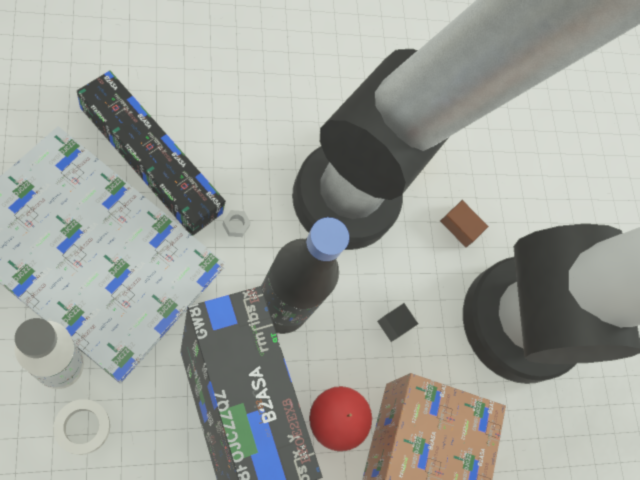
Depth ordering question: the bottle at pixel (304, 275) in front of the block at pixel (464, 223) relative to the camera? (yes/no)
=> yes
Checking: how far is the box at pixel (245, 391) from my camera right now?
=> 51.8 cm
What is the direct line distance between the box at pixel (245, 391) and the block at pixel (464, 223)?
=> 38.7 cm
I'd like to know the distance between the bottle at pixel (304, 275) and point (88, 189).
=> 28.1 cm
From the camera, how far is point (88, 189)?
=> 73.0 cm
